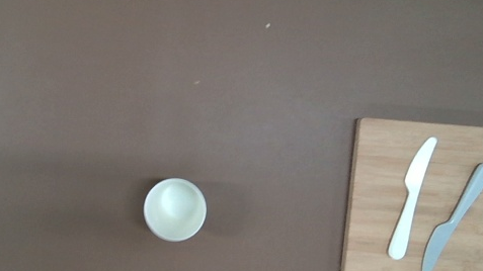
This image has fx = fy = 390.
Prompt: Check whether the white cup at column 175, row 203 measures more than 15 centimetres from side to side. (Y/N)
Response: N

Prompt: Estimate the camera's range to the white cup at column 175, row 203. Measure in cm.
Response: roughly 52.4 centimetres

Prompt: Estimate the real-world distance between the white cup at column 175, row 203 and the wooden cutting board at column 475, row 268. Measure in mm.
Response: roughly 419 millimetres

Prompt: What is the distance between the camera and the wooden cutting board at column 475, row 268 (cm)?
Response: roughly 53.0 centimetres

